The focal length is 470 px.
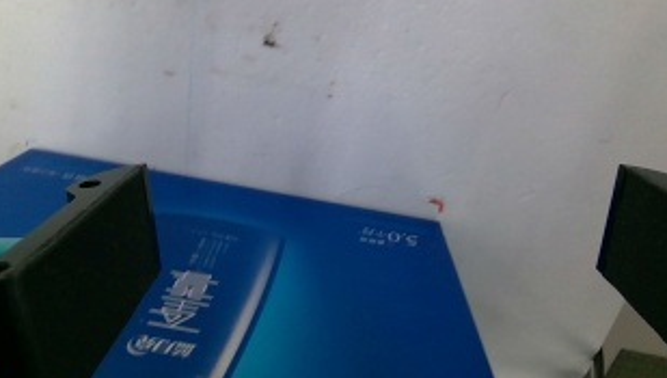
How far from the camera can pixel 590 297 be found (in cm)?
31.4

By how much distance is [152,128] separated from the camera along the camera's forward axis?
0.870ft

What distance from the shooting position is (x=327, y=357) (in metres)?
0.172

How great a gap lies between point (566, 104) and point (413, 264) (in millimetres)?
124

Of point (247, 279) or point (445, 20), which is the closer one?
point (247, 279)

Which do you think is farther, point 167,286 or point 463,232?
point 463,232

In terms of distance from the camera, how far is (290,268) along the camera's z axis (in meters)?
0.215

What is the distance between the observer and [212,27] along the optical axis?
0.241m

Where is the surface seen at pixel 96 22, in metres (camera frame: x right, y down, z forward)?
(-0.124, -0.087, 0.240)

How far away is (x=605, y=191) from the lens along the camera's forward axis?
280 millimetres

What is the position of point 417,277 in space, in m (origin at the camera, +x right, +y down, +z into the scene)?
(0.041, 0.043, 0.231)

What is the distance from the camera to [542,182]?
0.278 m

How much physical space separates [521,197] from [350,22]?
0.145 m

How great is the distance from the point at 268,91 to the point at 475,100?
11.4cm

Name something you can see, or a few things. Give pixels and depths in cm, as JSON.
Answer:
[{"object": "blue box", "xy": [311, 309], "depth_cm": 19.3}]

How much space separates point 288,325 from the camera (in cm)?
18.3

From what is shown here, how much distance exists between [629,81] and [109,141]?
0.293 meters

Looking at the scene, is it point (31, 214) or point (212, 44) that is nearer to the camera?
point (31, 214)
